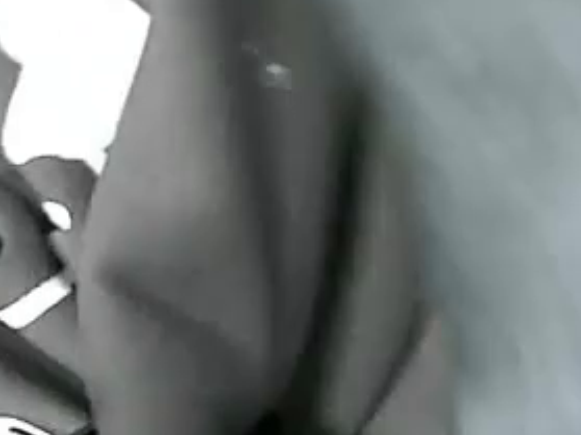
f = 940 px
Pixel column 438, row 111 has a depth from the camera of 22.6 centimeters.
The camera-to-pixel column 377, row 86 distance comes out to 22.4 centimeters.
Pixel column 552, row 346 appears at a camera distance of 24.3 centimeters.
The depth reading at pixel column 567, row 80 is 22.5 centimeters.
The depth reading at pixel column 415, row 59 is 22.2 centimeters.
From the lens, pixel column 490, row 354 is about 24.4 centimeters away.
